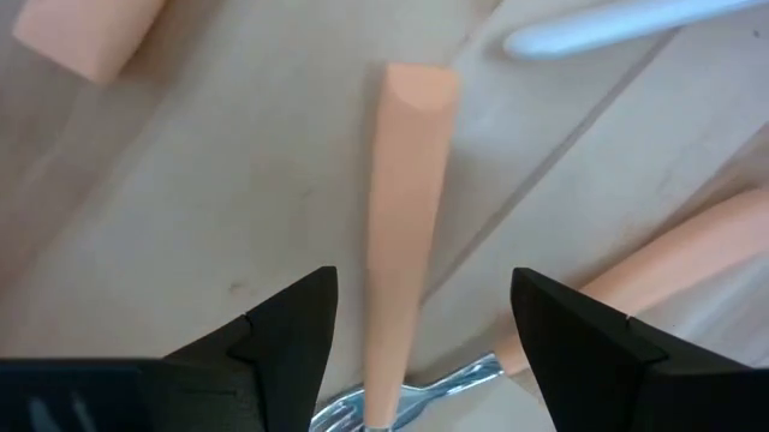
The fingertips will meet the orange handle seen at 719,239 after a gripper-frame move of 4.0 inches to the right, 0.1 inches up and 1.0 inches forward.
